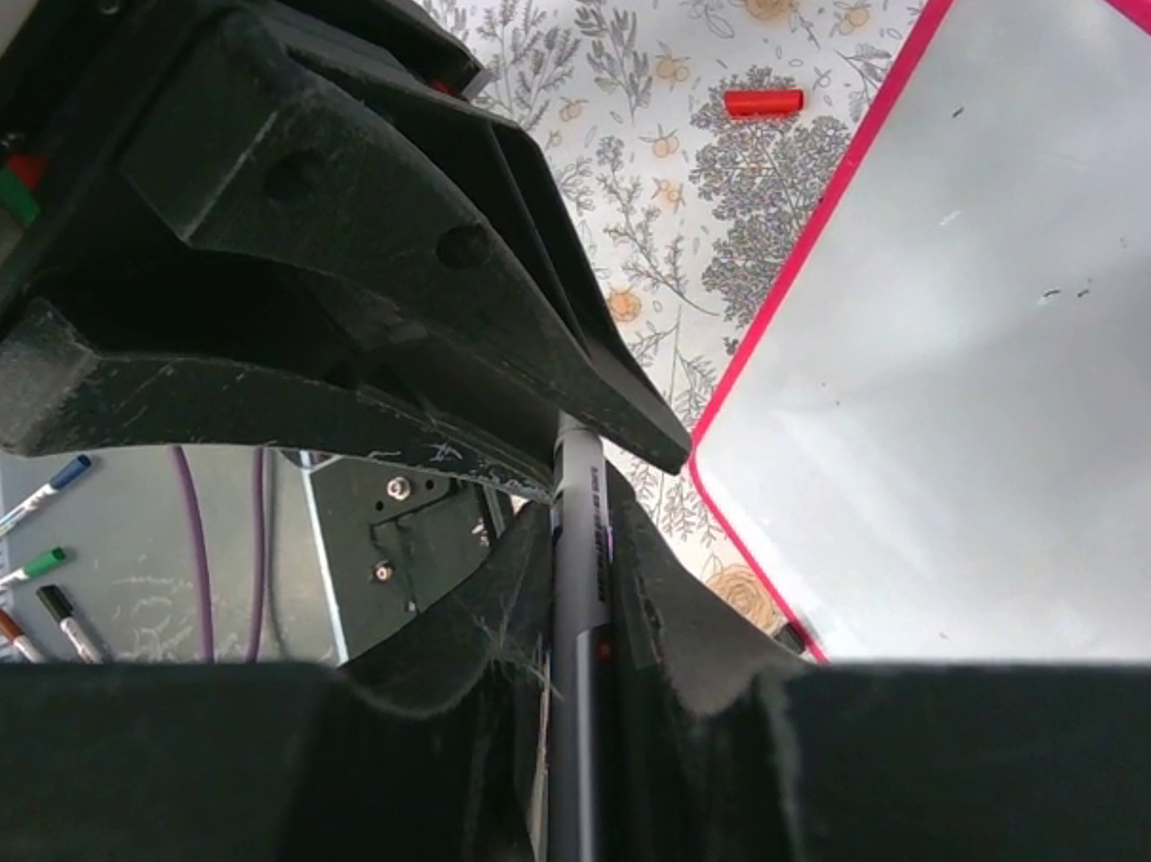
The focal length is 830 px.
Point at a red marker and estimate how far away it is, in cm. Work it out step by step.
Location: (773, 101)
Endpoints: (725, 104), (803, 102)
Span in pixels = sqrt((803 - 725)**2 + (104 - 102)**2) = 78 px
Physical span ~ 4.1 cm
Depth = focal length * physical span / span in pixels = 830 * 4.1 / 78 = 43.6 cm
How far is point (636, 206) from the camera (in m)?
0.47
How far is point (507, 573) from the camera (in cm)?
10.5
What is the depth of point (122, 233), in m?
0.10
